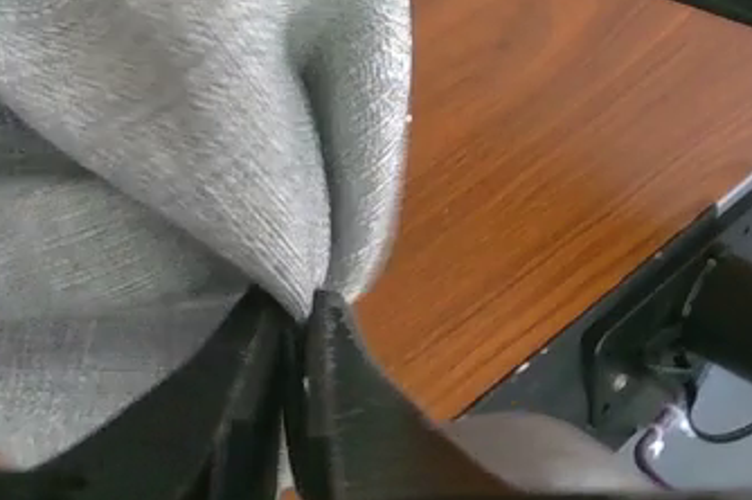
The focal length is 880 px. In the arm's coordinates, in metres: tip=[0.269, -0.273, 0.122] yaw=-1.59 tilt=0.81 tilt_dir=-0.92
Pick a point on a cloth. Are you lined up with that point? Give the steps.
Cloth: at (12, 25)
Going straight down, the gripper lands at: (46, 133)
Error right in the image ≈ -0.027 m
Error up in the image ≈ 0.042 m
Image right, in the arm's axes = (cos(yaw), sin(yaw)) = (cos(-1.59), sin(-1.59)) = (-0.019, -1.000)
Image up, in the arm's axes = (-sin(yaw), cos(yaw)) = (1.000, -0.019)
Move = error right × image right + error up × image up = -0.027 × (-0.019, -1.000) + 0.042 × (1.000, -0.019) = (0.043, 0.026) m
Target = tip + move = (0.269, -0.273) + (0.043, 0.026) = (0.312, -0.247) m
Length of the move = √(0.043² + 0.026²) = 0.050 m
Lined up (within 0.02 m)? 0.050 ≥ 0.02, so no
